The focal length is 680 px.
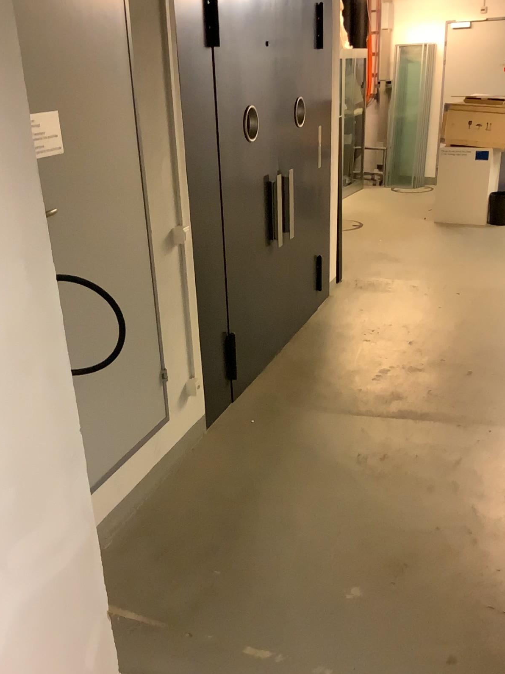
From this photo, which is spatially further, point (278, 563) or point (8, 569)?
point (278, 563)

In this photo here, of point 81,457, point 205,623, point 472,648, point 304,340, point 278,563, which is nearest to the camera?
point 81,457

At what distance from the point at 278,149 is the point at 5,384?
341 centimetres

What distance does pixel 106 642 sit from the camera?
6.17 feet

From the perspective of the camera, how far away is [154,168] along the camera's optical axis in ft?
9.62

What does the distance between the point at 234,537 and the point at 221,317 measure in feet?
4.32

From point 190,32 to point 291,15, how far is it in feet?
5.53

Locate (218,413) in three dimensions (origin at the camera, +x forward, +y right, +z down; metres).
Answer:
(3.88, -0.20, 0.44)

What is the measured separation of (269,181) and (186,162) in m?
1.25

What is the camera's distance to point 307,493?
124 inches

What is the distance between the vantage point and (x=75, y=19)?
2294mm

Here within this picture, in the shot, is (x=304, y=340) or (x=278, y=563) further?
(x=304, y=340)

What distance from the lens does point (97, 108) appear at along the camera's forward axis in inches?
97.5

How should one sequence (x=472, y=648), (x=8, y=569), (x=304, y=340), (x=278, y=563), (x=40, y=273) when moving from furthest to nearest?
(x=304, y=340) > (x=278, y=563) > (x=472, y=648) > (x=40, y=273) > (x=8, y=569)

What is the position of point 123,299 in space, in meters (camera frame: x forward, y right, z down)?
(2.76, -0.53, -0.15)

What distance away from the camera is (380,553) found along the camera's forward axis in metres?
2.72

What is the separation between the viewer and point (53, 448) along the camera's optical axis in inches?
62.9

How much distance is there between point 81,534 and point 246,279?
2.49 meters

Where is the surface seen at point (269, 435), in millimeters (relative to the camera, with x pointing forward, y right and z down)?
(3671, 91, 538)

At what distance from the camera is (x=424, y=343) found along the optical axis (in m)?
4.74

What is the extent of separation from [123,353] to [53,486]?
1199 millimetres

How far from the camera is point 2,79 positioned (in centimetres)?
133

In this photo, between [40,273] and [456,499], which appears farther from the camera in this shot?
[456,499]
